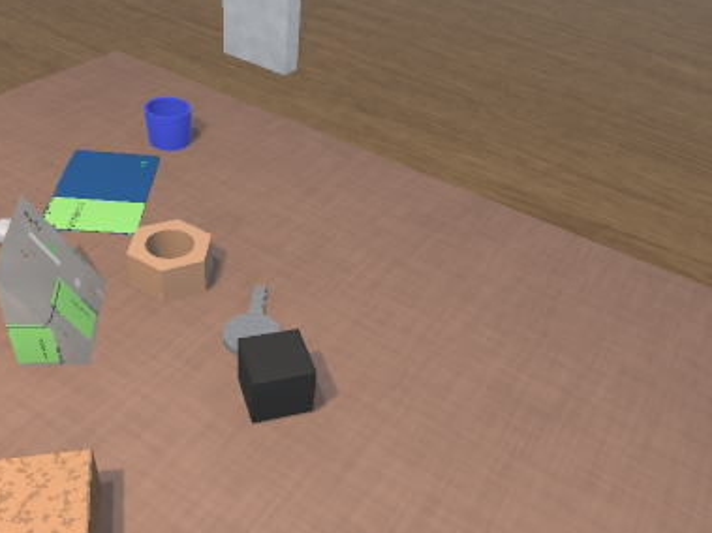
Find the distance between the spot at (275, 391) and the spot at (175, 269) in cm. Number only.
9.3
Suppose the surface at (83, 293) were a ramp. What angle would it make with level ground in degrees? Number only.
60
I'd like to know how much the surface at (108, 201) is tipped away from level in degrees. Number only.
0
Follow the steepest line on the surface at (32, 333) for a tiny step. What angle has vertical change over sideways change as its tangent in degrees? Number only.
90
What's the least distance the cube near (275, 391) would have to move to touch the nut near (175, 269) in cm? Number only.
6.3
